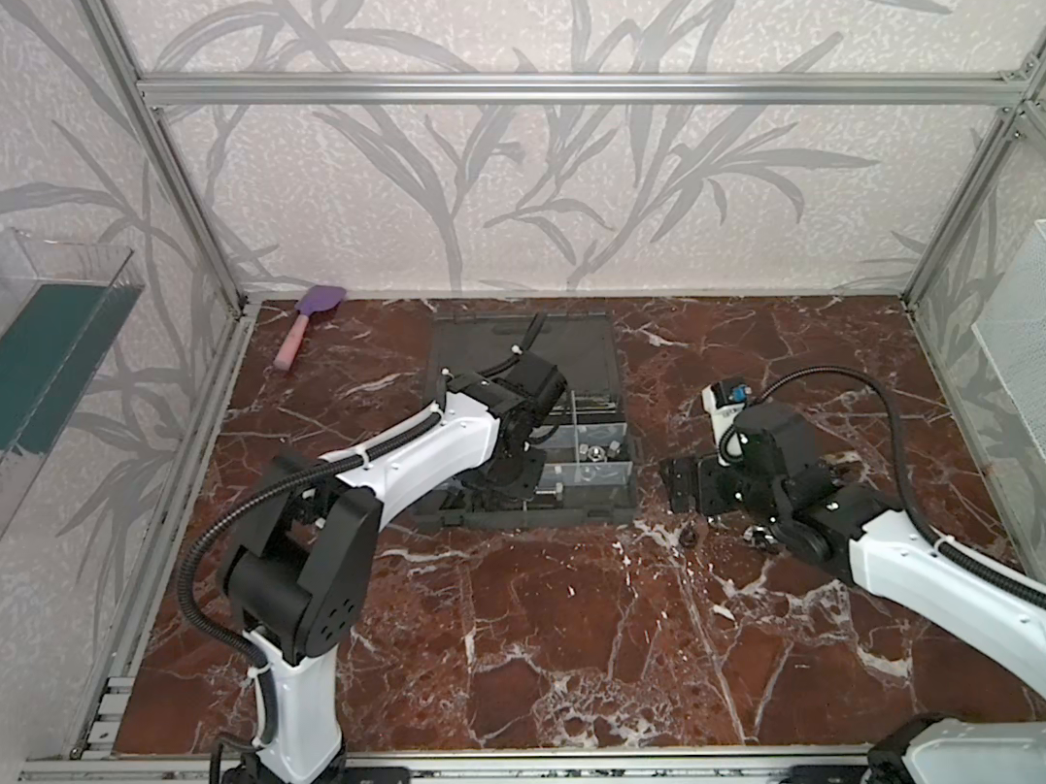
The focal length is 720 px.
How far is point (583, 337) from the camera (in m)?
1.182
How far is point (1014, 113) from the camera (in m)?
0.983
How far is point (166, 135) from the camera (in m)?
1.013
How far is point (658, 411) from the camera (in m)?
1.082
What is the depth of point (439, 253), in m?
1.223
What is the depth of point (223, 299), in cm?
123.9
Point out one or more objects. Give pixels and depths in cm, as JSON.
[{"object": "purple pink brush", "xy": [321, 296], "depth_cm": 125.5}, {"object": "aluminium frame crossbar", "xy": [892, 90], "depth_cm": 96.4}]
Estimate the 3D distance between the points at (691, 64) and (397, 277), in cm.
59.8
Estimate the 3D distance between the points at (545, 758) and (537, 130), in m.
0.817
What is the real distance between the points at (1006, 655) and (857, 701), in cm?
38.6
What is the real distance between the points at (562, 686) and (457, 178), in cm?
73.0
